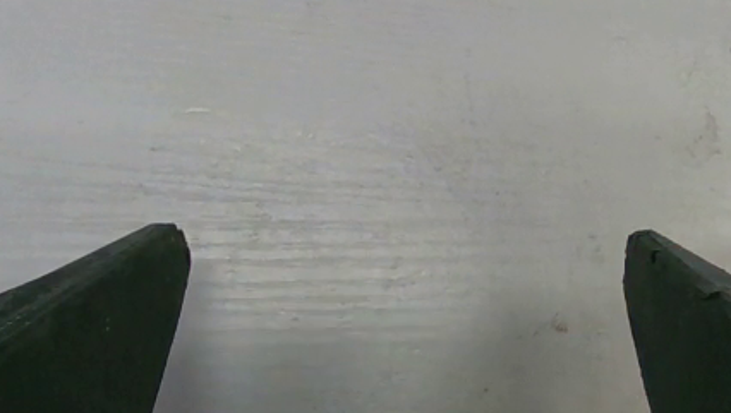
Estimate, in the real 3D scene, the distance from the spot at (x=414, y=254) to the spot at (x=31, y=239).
around 9.4 cm
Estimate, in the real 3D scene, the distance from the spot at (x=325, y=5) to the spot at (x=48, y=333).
around 13.0 cm
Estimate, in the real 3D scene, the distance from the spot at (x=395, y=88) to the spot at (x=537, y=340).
around 7.8 cm
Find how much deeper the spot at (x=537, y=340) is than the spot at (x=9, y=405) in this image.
around 10.2 cm
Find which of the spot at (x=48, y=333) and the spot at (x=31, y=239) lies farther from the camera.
the spot at (x=31, y=239)
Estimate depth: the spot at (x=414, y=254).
around 19.6 cm
